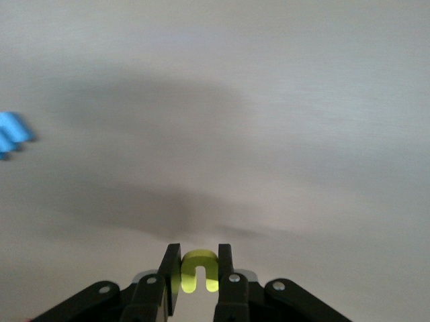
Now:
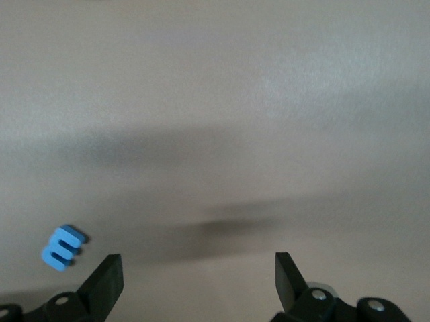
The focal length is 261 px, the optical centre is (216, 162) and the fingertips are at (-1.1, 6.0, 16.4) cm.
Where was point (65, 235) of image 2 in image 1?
[8, 123]
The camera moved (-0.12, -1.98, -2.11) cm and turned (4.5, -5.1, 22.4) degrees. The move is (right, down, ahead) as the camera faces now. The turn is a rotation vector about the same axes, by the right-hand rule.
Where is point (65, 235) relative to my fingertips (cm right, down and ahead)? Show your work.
In image 1: (8, 123)
Lens distortion: small
With the camera's turn undone = (8, 123) rotated by (-4.5, 5.1, -22.4) degrees = (47, 218)
Disparity in x = 47 - 65 = -18 px
Pixels from centre = 47 - 216 = -169 px
Depth = (focal length * move right - pixels from centre * move ahead) / disparity = (261 * (-0.12) - (-169) * (-2.11)) / (-18) = (-31.32 - 356.59) / (-18) = -387.91 / (-18) = 21.6 cm
Right of the camera ~ -12.7 cm
Down from the camera ~ 6.2 cm
Offset = (right, down, depth) - fingertips = (-12.7, 6.2, 21.6) - (-1.1, 6.0, 16.4) = (-11.6, 0.2, 5.2) cm
Is that point where the fingertips would close? no
